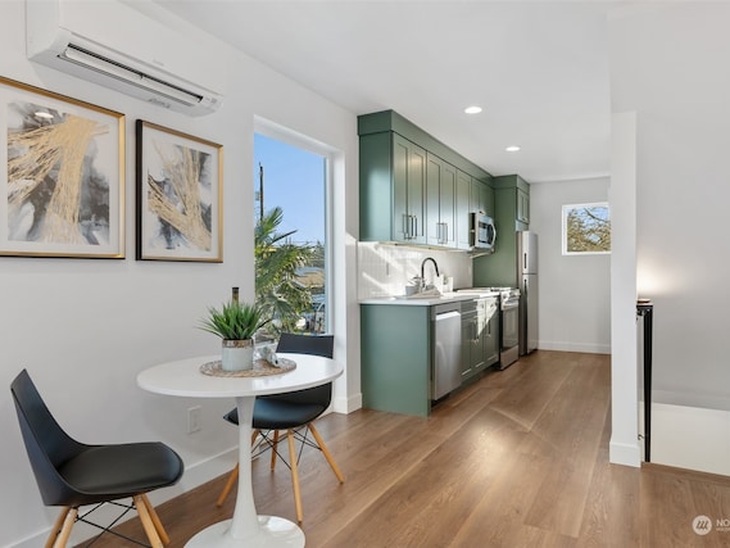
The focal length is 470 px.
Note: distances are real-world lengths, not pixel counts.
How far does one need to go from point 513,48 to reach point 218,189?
6.54ft

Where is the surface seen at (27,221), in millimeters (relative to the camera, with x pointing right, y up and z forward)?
(-1373, 214, 1944)

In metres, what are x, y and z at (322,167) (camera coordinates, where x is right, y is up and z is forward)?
(-0.36, 0.91, 4.00)

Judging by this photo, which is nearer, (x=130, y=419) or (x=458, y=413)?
(x=130, y=419)

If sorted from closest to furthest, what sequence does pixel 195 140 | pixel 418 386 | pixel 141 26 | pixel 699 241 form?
1. pixel 141 26
2. pixel 195 140
3. pixel 699 241
4. pixel 418 386

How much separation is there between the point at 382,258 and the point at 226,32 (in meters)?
2.41

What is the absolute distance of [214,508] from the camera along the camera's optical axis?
2.37 meters

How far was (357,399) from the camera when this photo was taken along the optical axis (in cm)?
407

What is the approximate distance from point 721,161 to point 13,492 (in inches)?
155

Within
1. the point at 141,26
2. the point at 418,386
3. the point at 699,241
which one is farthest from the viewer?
the point at 418,386

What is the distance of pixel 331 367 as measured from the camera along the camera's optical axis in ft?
7.01

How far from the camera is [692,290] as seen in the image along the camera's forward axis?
3448 millimetres

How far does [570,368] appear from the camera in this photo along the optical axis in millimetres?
5639

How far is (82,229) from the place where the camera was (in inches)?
84.2

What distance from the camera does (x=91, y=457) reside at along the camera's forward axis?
187cm

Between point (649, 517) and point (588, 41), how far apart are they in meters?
2.62

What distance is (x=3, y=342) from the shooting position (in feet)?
6.21

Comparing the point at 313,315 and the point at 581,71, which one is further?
the point at 313,315

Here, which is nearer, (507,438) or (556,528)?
(556,528)

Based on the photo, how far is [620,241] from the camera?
279 centimetres

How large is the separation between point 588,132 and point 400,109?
201 cm

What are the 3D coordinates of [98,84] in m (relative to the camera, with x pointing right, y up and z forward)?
(-1.23, 0.88, 2.20)

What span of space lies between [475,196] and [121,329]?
4.76 m
